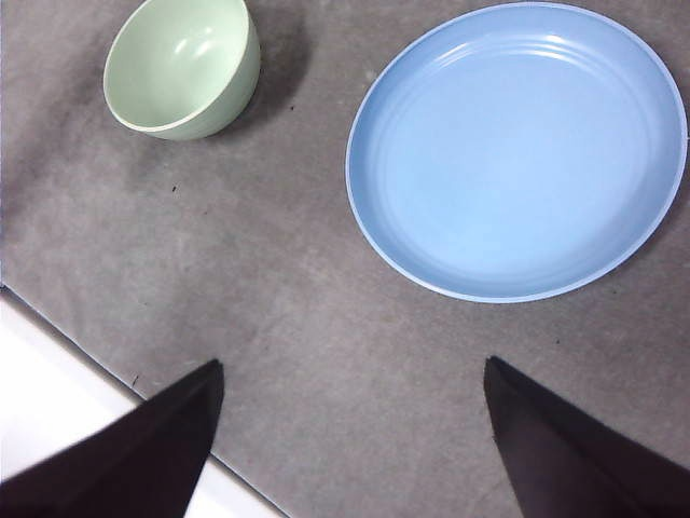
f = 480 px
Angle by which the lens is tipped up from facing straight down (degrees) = 26 degrees
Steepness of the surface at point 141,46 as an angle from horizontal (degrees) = 60 degrees
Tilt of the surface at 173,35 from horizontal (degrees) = 50 degrees
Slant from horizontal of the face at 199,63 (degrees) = 9 degrees
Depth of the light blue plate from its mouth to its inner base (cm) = 2 cm
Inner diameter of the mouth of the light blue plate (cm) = 19 cm
